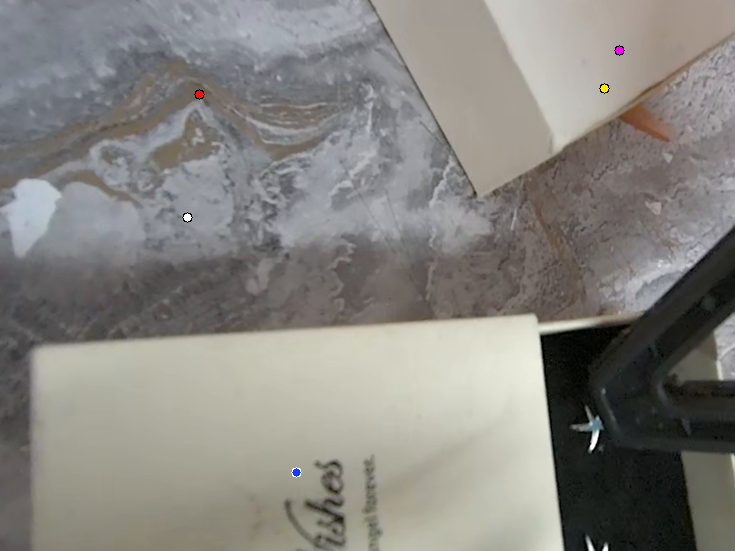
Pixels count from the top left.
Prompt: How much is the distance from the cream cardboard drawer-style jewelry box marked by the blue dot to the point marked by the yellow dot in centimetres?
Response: approx. 9.9cm

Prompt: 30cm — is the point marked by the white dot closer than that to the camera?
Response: yes

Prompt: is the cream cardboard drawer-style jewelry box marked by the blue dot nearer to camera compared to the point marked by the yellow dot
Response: yes

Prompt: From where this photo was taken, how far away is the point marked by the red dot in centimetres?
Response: approx. 14.1cm

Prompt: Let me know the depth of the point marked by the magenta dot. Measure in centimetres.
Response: approx. 13.9cm

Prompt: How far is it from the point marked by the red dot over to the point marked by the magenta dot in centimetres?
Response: approx. 9.2cm

